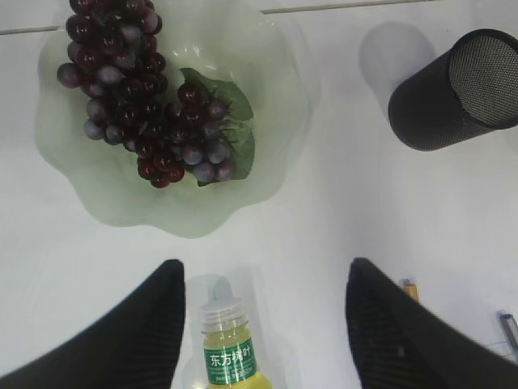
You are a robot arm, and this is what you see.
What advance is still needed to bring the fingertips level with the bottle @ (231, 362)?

about 14.1 cm

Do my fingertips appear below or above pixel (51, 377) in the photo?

above

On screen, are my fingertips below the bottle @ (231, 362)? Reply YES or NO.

NO

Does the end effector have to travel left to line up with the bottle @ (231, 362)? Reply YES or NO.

YES

